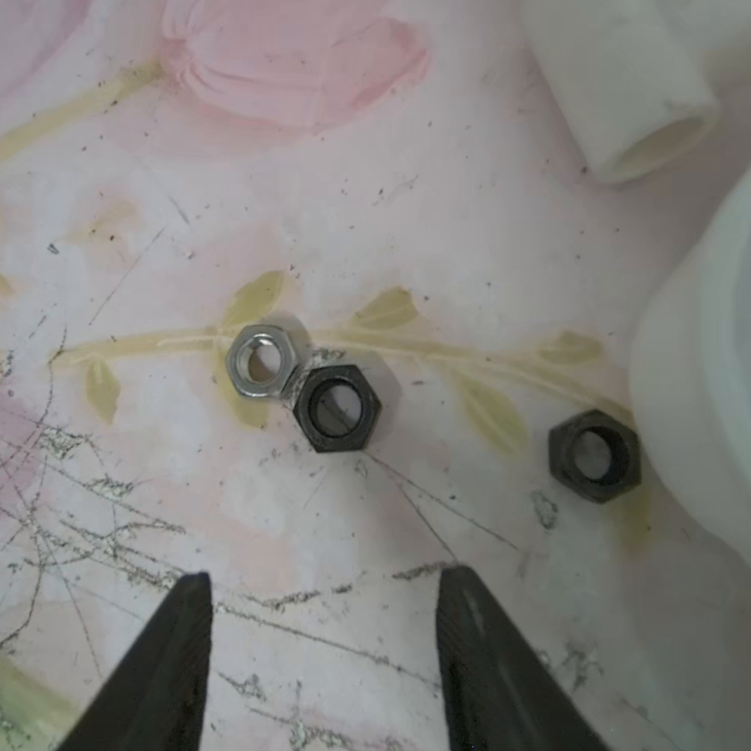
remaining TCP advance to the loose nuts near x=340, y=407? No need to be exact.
7 centimeters in the pointing direction.
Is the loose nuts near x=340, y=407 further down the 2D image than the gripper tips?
No.
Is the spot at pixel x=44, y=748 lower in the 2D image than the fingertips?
Yes.
